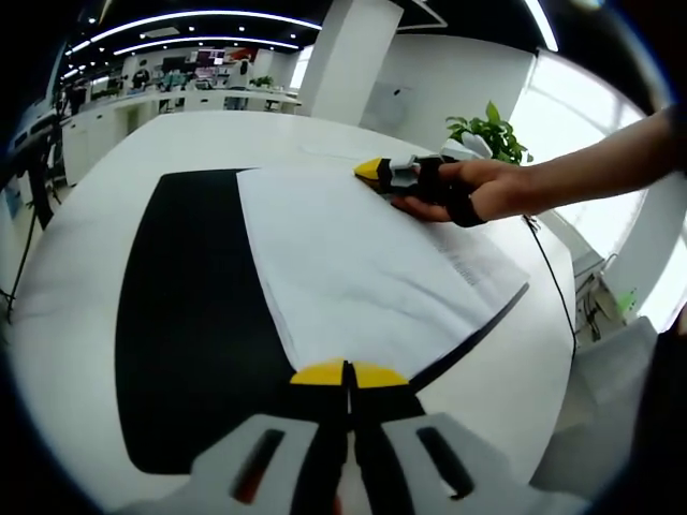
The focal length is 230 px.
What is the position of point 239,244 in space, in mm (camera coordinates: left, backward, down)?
(88, -173, -11)

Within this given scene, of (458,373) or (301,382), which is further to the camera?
(458,373)

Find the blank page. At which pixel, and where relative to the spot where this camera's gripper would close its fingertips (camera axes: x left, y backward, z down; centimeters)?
(354, 269), offset (-0.3, -6.9, -4.9)

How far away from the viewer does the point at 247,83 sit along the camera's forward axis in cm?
291.5

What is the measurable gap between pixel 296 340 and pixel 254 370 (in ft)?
0.103

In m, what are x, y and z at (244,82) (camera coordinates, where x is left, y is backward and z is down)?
(1.845, -2.853, -3.174)

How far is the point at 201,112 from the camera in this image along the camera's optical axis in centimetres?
61.0

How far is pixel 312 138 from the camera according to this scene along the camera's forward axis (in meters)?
0.529

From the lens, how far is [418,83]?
7.658ft

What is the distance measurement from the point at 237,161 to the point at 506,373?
0.430m

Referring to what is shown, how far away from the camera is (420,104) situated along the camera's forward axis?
2.423m

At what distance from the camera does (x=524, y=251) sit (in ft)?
1.412

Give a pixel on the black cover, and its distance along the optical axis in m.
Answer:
[188,323], 0.108 m

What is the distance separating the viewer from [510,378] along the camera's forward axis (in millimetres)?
144

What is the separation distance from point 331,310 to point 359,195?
0.190 metres

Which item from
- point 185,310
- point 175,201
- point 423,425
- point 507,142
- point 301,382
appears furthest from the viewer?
point 507,142

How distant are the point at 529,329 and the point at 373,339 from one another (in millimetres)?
227

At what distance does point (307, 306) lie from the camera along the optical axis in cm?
14.6

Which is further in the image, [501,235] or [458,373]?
[501,235]
